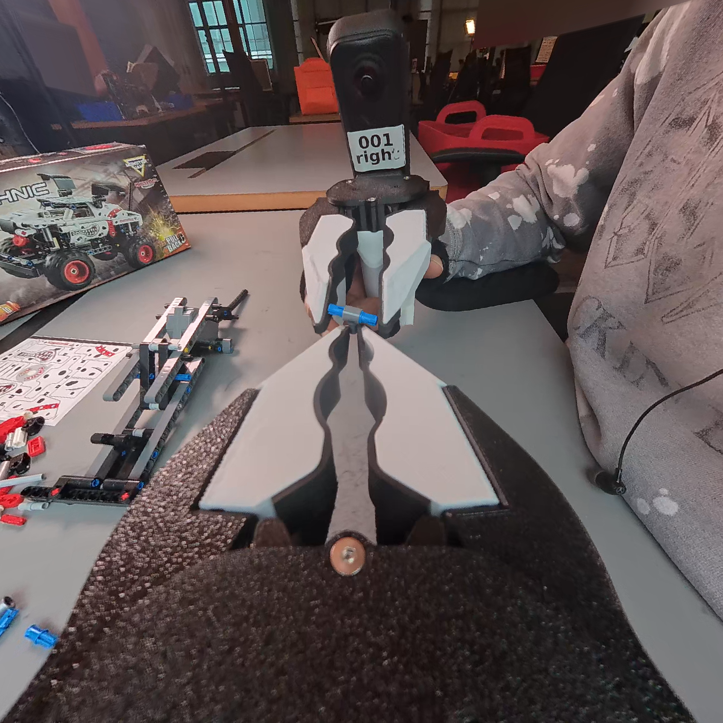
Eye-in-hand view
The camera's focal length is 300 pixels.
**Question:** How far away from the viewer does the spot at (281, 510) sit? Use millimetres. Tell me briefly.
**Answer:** I'd estimate 64 mm.

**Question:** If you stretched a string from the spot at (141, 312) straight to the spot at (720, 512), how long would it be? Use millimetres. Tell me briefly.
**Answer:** They're about 519 mm apart.

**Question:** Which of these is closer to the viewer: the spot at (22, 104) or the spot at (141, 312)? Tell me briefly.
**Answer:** It looks like the spot at (141, 312) is nearer.

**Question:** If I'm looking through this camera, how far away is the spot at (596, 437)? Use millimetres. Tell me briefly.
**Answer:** Depth: 216 mm.

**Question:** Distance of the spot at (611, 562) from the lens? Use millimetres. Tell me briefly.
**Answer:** 169 mm from the camera.

